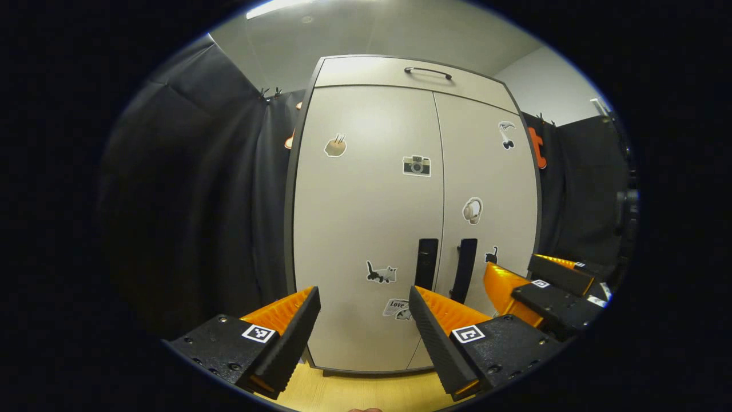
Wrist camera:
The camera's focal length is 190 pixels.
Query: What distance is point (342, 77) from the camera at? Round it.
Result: 28 cm
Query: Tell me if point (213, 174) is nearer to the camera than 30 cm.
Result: no
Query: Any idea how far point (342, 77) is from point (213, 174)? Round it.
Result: 52 cm
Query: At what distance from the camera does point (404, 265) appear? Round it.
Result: 27 cm
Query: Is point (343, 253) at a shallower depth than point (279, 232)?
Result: yes
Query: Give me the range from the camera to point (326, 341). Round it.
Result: 27 cm
